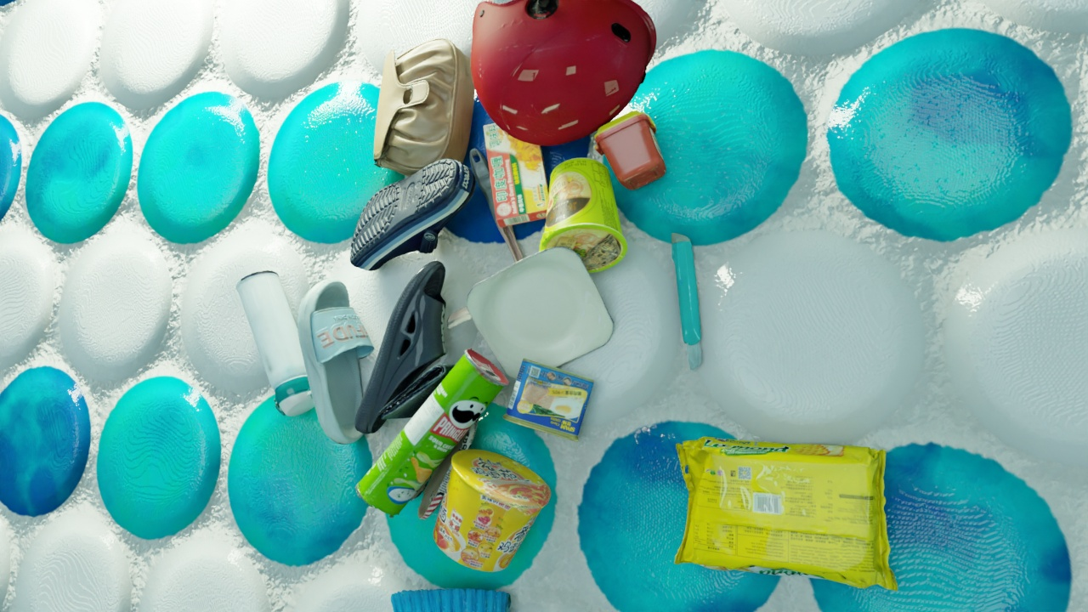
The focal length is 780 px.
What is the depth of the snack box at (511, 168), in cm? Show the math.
Endpoints: (495, 123), (509, 226)
Physical size ≈ 14.5 cm
Size in the image = √((509 - 495)² + (226 - 123)²) = 104 px
Distance = focal length × physical size / size in the image = 780 × 14.5 / 104 = 108.8 cm
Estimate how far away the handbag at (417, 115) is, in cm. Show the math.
Endpoints: (422, 43), (422, 167)
Physical size ≈ 18.2 cm
Size in the image = 167 - 43 = 124 px
Distance = focal length × physical size / size in the image = 780 × 18.2 / 124 = 114.5 cm
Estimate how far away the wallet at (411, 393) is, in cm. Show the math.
Endpoints: (385, 420), (449, 365)
Physical size ≈ 11.7 cm
Size in the image = √((449 - 385)² + (420 - 365)²) = 84 px
Distance = focal length × physical size / size in the image = 780 × 11.7 / 84 = 108.6 cm
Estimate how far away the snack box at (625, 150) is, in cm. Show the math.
Endpoints: (616, 118), (651, 182)
Physical size ≈ 9.6 cm
Size in the image = √((651 - 616)² + (182 - 118)²) = 73 px
Distance = focal length × physical size / size in the image = 780 × 9.6 / 73 = 102.6 cm
